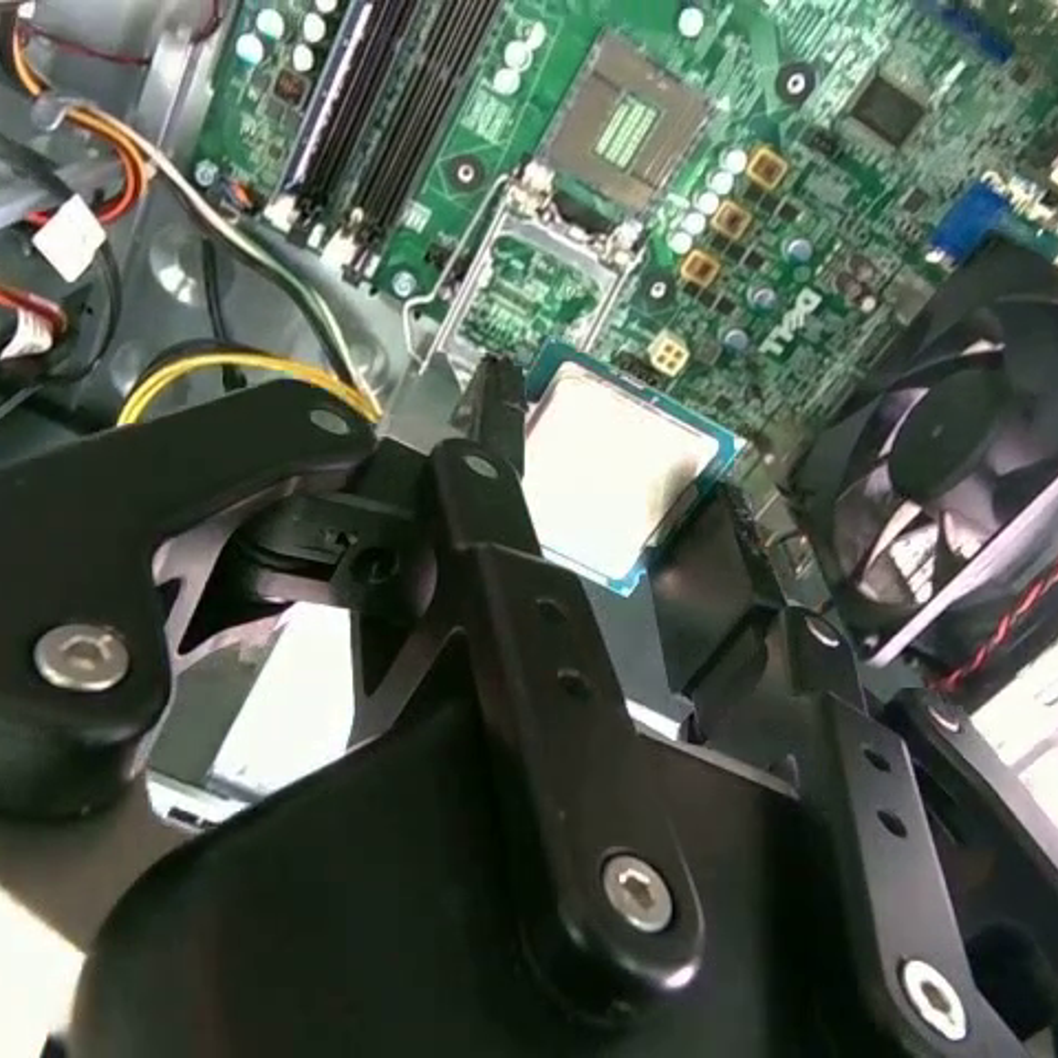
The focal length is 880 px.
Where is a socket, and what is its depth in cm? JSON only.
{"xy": [627, 115], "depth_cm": 27.2}
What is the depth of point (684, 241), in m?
0.286
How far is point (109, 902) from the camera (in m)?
0.060
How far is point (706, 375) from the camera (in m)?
0.317
